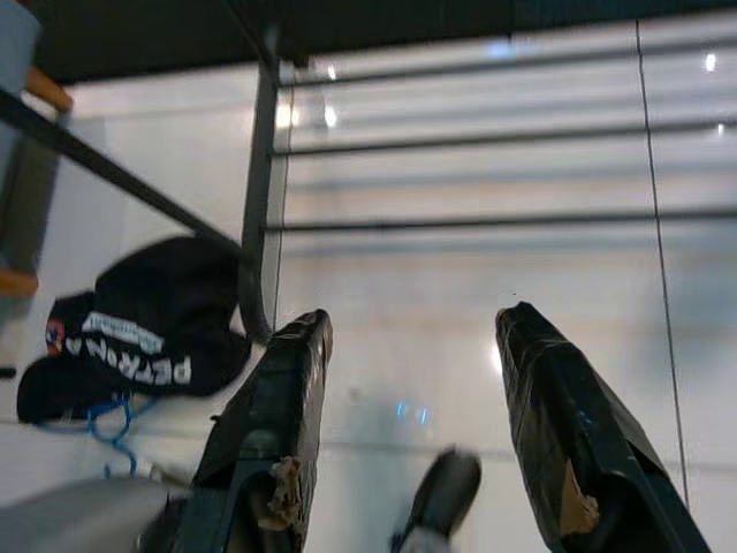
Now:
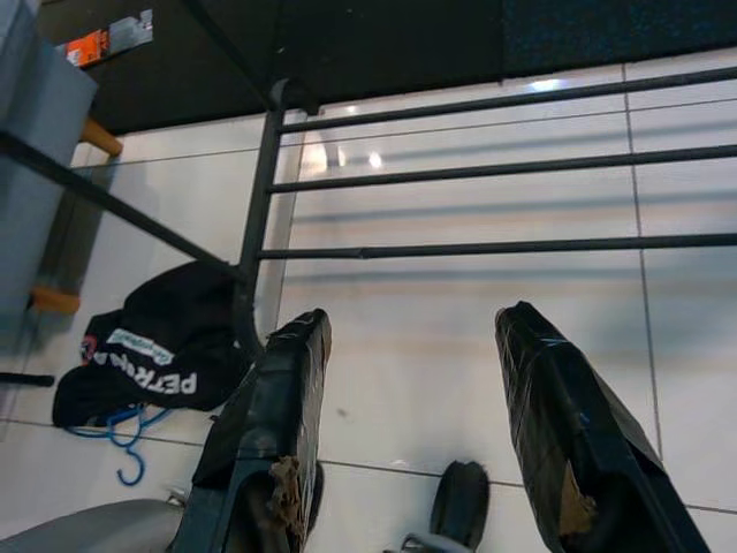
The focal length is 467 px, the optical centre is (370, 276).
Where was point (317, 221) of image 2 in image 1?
[313, 189]
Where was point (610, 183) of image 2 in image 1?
[625, 151]
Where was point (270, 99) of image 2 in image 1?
[264, 48]
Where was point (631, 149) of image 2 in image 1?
[646, 113]
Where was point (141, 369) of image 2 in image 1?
[124, 356]
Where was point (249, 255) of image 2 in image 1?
[253, 229]
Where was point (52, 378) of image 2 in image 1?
[13, 370]
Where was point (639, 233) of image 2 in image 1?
[656, 203]
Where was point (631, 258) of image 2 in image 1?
[648, 229]
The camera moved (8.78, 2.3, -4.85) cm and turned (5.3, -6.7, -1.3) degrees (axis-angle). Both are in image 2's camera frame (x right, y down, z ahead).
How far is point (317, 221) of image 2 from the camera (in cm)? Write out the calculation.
In image 1: (313, 189)
Lens distortion: small
Without the rotation = (313, 189) rotated by (-5.3, 6.7, 1.3) degrees = (370, 233)
Disparity in x = 370 - 317 = 53 px
Pixels from centre = 370 - 370 = 0 px
Depth = (focal length * move right - pixels from centre * move ahead) / disparity = (467 * 8.78 - 0 * (-4.85)) / 53 = (4100.26 - 0) / 53 = 4100.26 / 53 = 77.4 cm
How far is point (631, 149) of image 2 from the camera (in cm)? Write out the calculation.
In image 1: (646, 113)
Lens distortion: small
Without the rotation = (646, 113) rotated by (-5.3, 6.7, 1.3) degrees = (720, 156)
Disparity in x = 720 - 631 = 89 px
Pixels from centre = 720 - 370 = 350 px
Depth = (focal length * move right - pixels from centre * move ahead) / disparity = (467 * 8.78 - 350 * (-4.85)) / 89 = (4100.26 - (-1697.5)) / 89 = 5797.76 / 89 = 65.1 cm
